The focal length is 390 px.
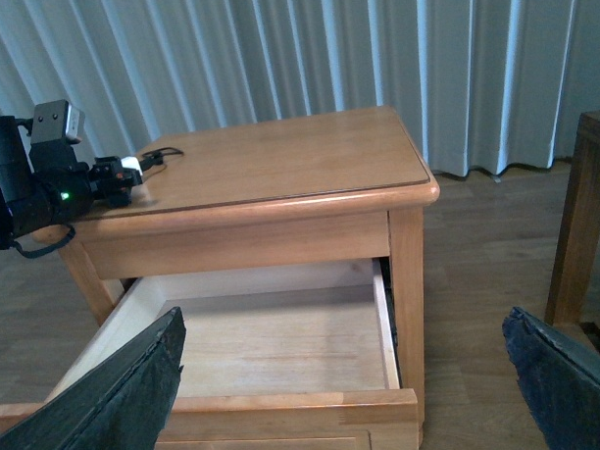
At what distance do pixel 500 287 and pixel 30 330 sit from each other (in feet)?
4.268

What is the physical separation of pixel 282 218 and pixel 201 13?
3.959 ft

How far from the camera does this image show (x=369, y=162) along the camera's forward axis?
1.592 ft

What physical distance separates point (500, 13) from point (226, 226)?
1.267 m

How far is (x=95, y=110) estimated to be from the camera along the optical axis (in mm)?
1533

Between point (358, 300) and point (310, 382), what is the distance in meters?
0.148

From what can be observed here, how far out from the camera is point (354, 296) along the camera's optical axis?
56.5cm

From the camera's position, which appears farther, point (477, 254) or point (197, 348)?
point (477, 254)

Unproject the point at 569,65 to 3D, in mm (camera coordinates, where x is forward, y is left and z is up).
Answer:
(1290, -904, 538)

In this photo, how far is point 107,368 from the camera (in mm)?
75

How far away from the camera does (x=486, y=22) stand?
1270mm

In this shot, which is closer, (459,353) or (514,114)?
(459,353)

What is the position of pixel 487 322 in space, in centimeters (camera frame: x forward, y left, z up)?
(86.5, -42.3, -21.8)

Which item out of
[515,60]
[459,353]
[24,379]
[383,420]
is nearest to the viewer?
[383,420]

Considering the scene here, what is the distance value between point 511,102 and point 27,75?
5.872 feet

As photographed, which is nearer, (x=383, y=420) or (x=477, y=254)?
(x=383, y=420)

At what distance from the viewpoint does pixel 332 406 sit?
0.296m

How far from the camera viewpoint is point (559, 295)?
723 mm

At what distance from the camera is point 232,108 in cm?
150.1

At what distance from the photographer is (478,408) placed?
0.690 meters

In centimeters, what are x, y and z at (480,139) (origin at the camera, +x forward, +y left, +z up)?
(146.6, -68.6, 32.4)

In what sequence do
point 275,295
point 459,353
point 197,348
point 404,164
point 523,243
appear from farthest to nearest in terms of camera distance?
1. point 523,243
2. point 459,353
3. point 275,295
4. point 197,348
5. point 404,164

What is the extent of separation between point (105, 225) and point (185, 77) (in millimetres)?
1160
